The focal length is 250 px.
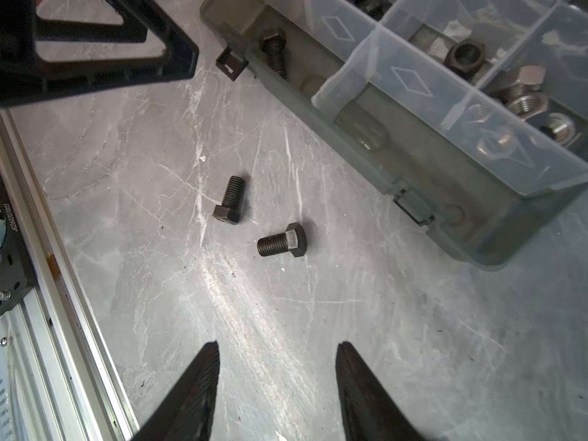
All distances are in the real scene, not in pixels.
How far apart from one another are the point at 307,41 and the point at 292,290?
0.732 ft

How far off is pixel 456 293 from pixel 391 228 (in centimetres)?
6.2

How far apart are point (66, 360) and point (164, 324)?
0.14 m

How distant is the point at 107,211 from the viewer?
27.2 centimetres

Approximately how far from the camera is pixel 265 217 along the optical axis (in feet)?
0.76

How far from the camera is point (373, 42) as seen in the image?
0.17 m

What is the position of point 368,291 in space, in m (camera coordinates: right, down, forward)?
(0.058, 0.053, 0.205)

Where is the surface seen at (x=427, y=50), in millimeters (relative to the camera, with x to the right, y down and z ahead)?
(113, -135, 215)

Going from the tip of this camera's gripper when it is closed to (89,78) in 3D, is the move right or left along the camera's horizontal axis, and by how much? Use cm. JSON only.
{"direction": "left", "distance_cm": 7.2}

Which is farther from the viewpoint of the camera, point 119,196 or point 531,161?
point 119,196

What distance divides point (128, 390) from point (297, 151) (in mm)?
277

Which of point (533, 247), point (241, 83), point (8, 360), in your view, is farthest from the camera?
point (8, 360)

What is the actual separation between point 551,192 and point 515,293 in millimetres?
68

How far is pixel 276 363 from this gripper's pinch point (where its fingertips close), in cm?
13.5

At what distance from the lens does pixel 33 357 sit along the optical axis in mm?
272

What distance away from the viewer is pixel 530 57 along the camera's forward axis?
0.18m

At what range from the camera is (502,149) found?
0.17 m

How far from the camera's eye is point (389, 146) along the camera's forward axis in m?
0.21

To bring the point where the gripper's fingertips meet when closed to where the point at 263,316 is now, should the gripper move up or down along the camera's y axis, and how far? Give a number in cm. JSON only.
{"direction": "down", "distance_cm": 3.2}

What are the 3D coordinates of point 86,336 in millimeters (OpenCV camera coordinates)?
(-233, 122, 265)

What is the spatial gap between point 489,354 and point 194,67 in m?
0.25

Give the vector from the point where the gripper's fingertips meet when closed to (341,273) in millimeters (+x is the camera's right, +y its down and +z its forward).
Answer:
(47, -7, 116)

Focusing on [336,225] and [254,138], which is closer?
[336,225]

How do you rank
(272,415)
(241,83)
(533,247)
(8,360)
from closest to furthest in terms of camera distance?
1. (533,247)
2. (272,415)
3. (241,83)
4. (8,360)

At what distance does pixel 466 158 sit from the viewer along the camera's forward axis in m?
0.20

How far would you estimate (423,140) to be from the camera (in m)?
0.21

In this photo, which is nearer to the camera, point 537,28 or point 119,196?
point 537,28
